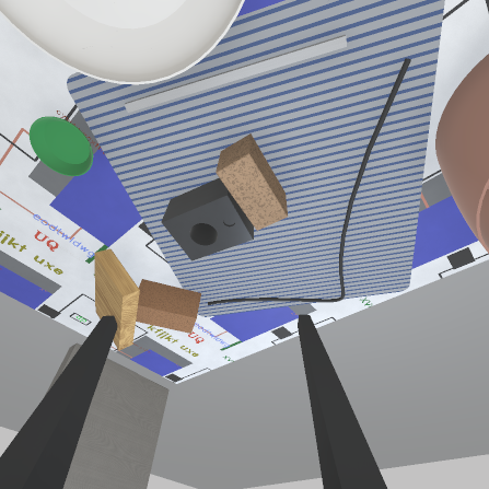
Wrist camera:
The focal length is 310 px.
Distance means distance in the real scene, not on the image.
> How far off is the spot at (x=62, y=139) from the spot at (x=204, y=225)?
196 mm
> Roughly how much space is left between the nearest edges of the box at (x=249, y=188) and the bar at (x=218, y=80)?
57 mm
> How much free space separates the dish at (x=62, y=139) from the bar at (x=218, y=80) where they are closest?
57 mm
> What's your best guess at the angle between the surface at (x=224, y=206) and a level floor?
1 deg
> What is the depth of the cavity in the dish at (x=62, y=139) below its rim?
13 mm
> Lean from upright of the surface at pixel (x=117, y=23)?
88 deg
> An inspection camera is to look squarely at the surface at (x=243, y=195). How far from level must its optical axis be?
90 deg
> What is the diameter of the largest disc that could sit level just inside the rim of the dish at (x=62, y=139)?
68 mm
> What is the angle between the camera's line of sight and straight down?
39 deg
